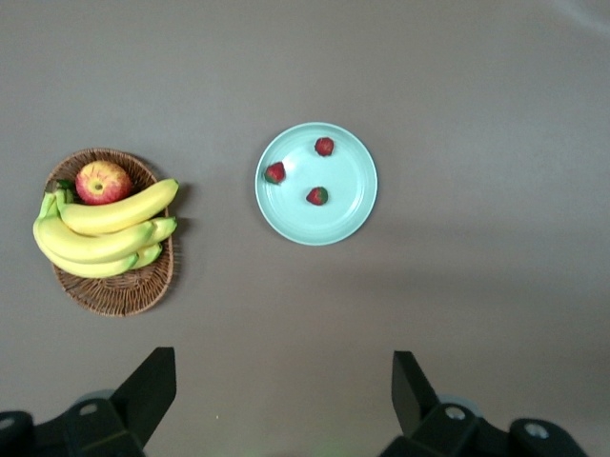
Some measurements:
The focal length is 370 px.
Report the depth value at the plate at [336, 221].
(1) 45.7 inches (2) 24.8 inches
2
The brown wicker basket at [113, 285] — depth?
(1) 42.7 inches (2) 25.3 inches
2
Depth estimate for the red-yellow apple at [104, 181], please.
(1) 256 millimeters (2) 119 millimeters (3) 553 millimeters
3
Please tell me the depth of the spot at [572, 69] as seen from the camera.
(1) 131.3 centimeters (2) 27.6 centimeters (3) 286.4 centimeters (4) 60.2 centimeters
4
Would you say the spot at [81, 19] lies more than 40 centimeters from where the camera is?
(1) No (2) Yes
2
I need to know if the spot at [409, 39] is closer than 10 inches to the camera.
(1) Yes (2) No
2
